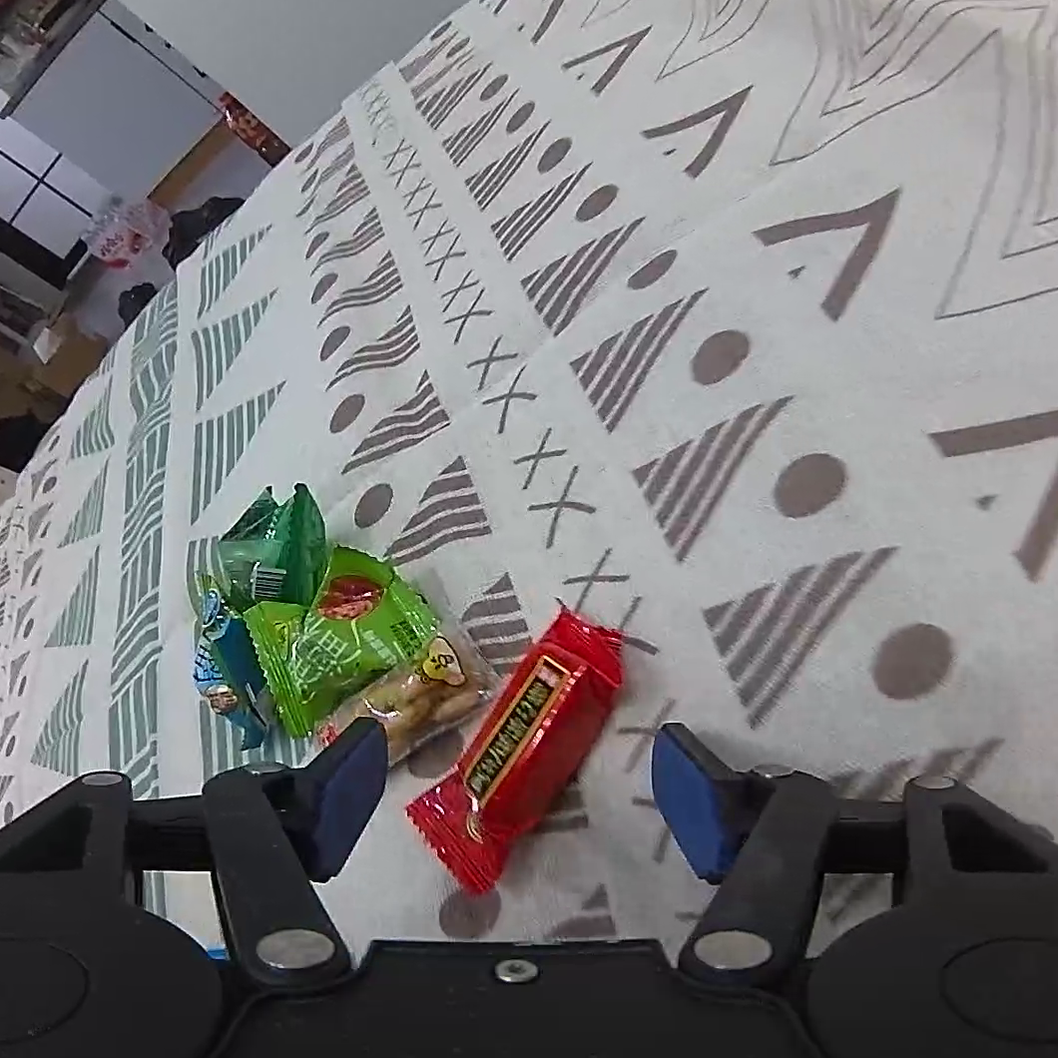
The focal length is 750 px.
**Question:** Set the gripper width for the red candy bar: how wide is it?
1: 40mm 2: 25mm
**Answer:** 2

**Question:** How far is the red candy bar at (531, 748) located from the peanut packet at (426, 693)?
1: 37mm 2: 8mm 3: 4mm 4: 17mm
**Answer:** 1

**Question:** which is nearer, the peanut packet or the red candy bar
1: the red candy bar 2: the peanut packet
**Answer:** 1

